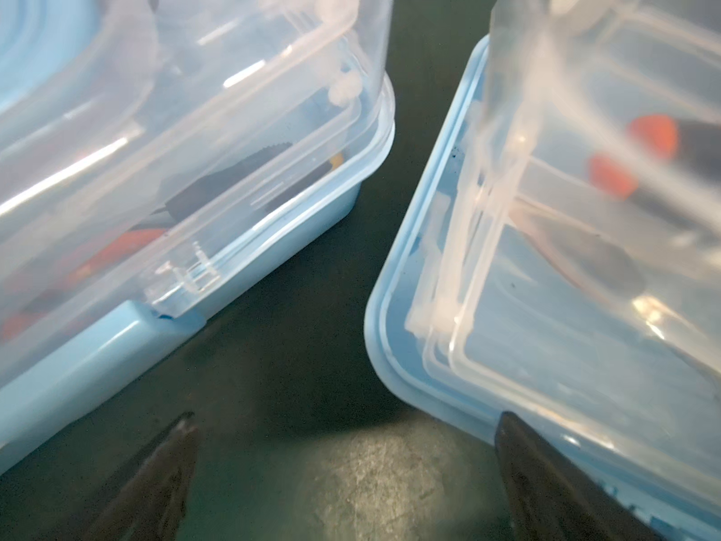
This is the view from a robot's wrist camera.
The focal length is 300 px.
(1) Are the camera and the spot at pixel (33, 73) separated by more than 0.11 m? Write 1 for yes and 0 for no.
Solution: 0
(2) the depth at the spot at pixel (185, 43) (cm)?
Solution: 7.6 cm
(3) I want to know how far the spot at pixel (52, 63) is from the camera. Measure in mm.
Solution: 58 mm
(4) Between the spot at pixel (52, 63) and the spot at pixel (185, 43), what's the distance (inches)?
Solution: 1.2 in
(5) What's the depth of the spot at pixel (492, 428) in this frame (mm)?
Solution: 115 mm
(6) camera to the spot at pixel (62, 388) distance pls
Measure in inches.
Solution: 3.3 in
